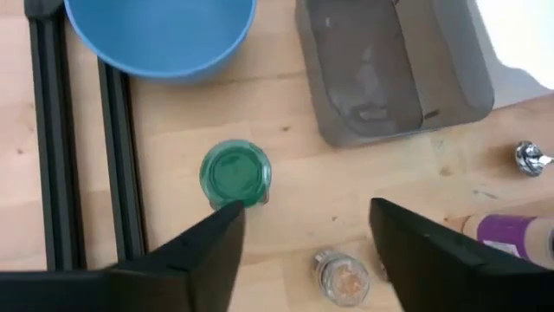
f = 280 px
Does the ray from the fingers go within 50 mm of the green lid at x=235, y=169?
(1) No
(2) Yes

(2) Yes

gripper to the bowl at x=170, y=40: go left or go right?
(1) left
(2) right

(1) left

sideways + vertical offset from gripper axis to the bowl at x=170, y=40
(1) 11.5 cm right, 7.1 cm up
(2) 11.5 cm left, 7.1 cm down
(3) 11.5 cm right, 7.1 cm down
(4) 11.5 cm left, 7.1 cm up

(4) 11.5 cm left, 7.1 cm up

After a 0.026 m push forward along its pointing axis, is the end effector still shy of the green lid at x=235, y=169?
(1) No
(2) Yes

(2) Yes

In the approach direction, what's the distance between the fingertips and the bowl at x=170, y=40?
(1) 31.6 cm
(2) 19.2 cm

(2) 19.2 cm

